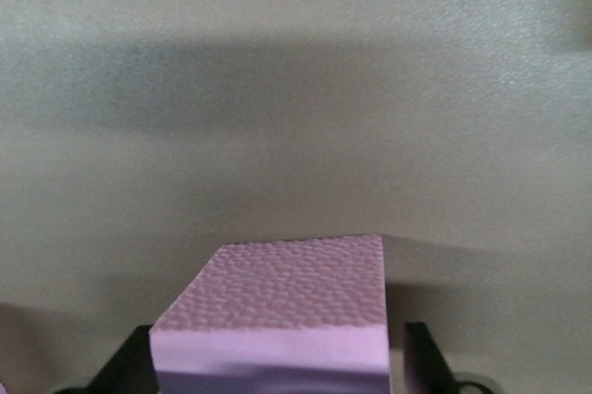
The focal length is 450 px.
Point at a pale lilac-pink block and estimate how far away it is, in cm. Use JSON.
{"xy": [269, 350], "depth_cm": 11.2}
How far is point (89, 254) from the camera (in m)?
0.175
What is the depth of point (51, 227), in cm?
17.4
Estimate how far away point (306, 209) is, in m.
0.159
